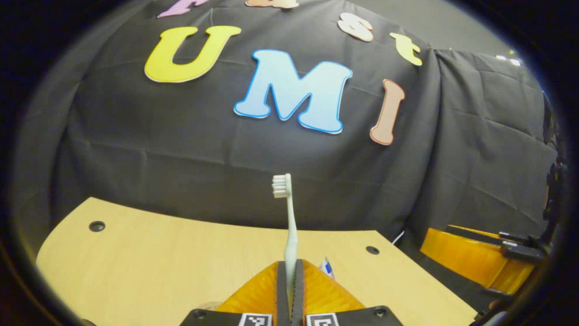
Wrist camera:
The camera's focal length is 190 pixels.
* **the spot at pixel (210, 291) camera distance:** 27 centimetres
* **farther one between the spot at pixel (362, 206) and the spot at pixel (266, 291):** The spot at pixel (362, 206)
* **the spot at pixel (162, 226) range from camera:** 44 centimetres
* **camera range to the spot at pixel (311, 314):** 5 centimetres
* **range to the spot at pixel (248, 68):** 63 centimetres
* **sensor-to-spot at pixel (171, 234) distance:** 42 centimetres
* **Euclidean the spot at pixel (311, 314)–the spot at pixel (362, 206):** 89 centimetres
